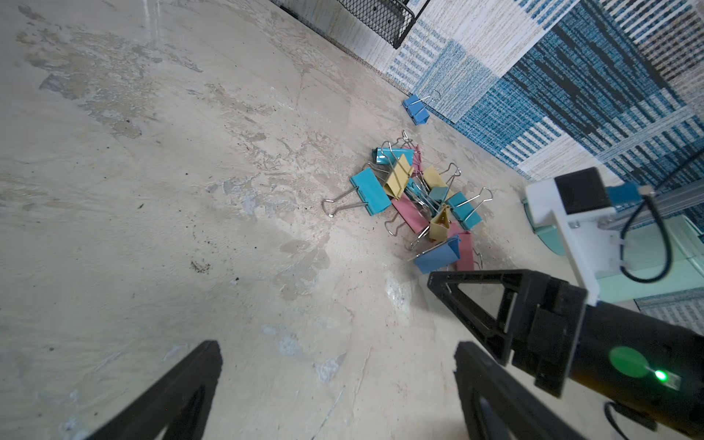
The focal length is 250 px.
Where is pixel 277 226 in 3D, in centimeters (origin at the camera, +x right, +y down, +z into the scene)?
(-5.8, 1.1, 22.4)

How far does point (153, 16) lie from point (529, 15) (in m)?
0.54

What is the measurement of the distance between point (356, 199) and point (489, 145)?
458mm

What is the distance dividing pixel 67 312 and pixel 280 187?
16.1 centimetres

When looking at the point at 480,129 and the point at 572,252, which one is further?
the point at 480,129

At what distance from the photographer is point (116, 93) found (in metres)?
0.21

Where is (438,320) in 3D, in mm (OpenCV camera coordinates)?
(105, 107, 263)

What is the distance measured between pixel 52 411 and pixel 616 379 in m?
0.31

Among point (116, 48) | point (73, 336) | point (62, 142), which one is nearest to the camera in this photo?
point (73, 336)

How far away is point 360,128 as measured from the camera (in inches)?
14.06

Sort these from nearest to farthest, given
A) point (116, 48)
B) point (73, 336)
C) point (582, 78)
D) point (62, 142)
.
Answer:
point (73, 336) → point (62, 142) → point (116, 48) → point (582, 78)

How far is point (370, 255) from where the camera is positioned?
0.26 m

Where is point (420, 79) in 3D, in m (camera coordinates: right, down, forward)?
(0.158, -0.249, 0.487)

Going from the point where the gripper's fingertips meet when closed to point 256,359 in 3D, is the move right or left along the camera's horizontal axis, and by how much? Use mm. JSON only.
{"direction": "left", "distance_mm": 58}

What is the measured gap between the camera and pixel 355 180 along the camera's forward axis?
0.951 ft

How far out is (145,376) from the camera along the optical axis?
14.2 cm

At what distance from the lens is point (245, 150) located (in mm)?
245

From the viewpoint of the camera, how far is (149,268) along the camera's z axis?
16.6 centimetres

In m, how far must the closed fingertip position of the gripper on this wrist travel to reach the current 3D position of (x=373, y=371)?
0.14

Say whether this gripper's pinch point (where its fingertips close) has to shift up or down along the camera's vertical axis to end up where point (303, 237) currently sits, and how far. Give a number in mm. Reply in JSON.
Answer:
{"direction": "up", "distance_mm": 29}

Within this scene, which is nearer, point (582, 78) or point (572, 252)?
point (572, 252)

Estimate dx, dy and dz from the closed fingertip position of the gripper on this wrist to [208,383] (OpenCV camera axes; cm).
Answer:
(-4.6, 0.6, -0.8)

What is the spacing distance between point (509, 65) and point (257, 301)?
1.842 feet

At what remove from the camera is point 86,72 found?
207 millimetres

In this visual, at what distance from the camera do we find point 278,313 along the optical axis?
0.19 m

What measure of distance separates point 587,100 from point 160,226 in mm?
716

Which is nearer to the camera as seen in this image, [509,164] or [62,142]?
[62,142]
